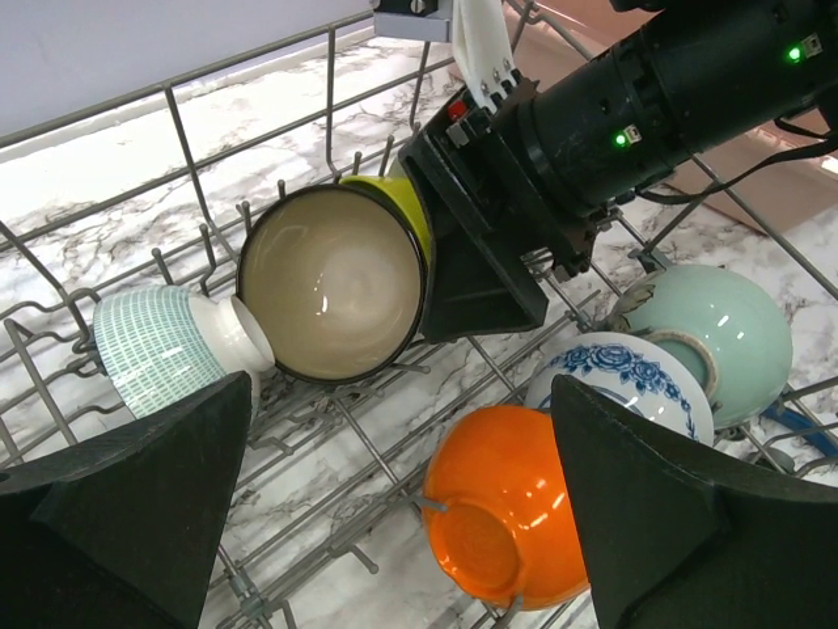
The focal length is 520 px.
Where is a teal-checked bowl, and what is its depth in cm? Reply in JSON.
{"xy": [164, 349], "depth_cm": 24.8}
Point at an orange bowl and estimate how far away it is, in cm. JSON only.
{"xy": [511, 523], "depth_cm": 24.8}
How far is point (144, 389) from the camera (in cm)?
22.6
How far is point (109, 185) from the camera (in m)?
0.433
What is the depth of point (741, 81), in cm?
17.6
